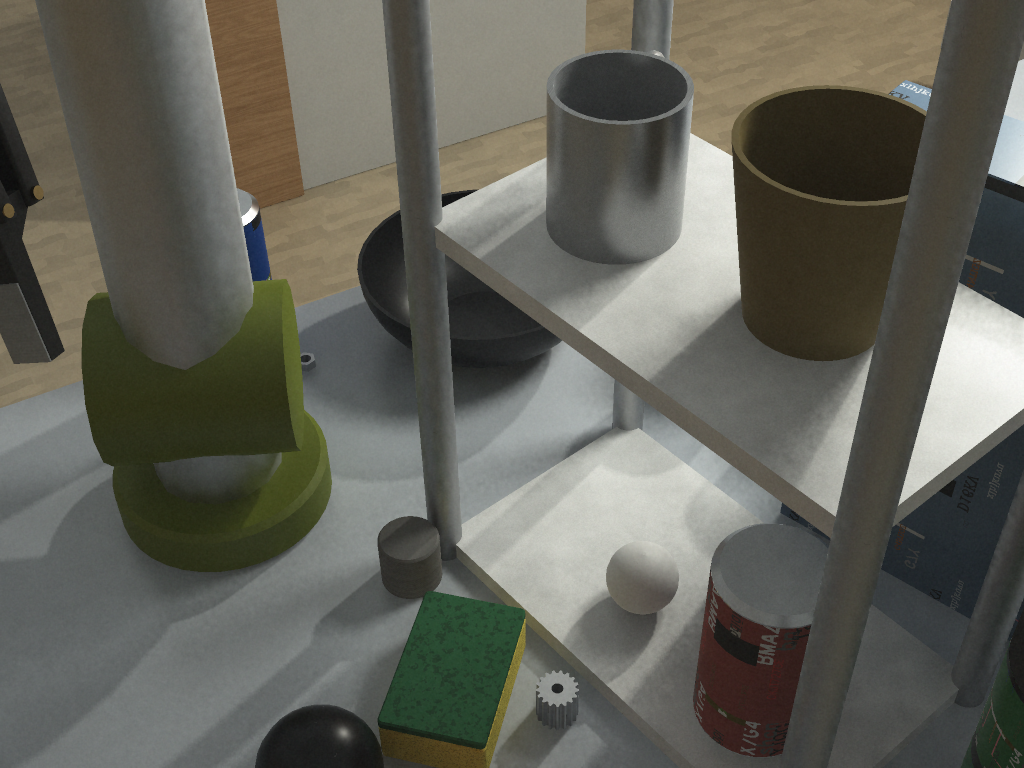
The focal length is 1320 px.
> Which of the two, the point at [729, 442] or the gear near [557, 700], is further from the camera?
Measured from the camera, the farther of the point at [729, 442] and the gear near [557, 700] is the gear near [557, 700].
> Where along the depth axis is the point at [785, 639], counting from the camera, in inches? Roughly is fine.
From where the picture was taken, the point at [785, 639] is about 25 inches away.
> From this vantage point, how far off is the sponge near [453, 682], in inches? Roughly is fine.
The sponge near [453, 682] lies at roughly 28 inches from the camera.
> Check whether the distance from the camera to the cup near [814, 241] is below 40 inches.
yes
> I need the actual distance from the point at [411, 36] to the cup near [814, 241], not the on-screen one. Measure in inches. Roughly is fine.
The Euclidean distance from the point at [411, 36] to the cup near [814, 241] measures 8 inches.
